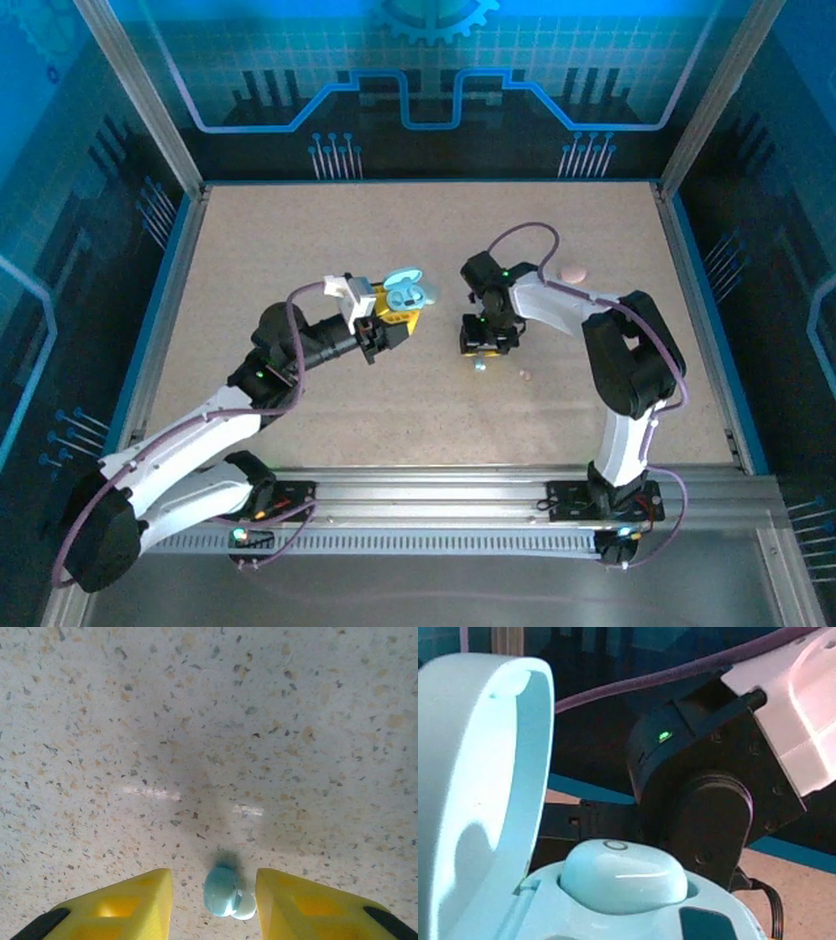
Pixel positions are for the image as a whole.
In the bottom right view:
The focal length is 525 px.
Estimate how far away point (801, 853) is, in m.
0.74
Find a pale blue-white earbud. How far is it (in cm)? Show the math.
Position in the image: (621, 875)
Endpoints: (561, 876), (686, 876)
Span in pixels = 686 − 561 = 125 px
Real span ≈ 2.0 cm
Depth = focal length × real span / span in pixels = 525 × 2.0 / 125 = 8.4 cm
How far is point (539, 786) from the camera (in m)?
0.10
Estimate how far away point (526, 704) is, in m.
0.08
